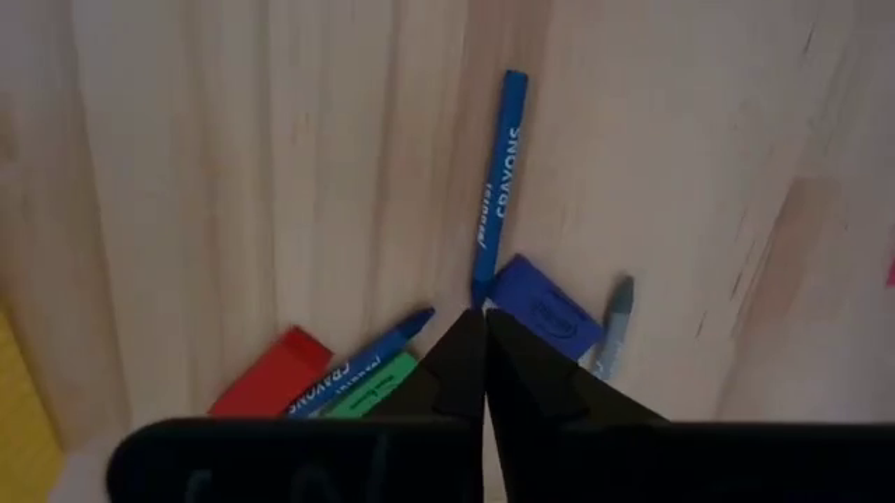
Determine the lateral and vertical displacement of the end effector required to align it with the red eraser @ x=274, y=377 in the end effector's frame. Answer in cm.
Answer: left: 7.8 cm, then down: 4.8 cm
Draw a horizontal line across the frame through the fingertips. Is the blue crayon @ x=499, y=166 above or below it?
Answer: above
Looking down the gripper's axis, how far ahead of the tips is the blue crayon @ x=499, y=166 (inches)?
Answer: about 2.4 in
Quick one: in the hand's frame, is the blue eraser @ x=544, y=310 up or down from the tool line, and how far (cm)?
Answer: down: 2.7 cm
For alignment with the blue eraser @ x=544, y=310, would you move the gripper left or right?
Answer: right
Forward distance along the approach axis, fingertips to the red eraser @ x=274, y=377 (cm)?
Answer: about 5.0 cm
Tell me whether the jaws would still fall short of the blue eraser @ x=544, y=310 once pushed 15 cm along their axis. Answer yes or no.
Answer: no
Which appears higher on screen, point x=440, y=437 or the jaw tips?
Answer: the jaw tips
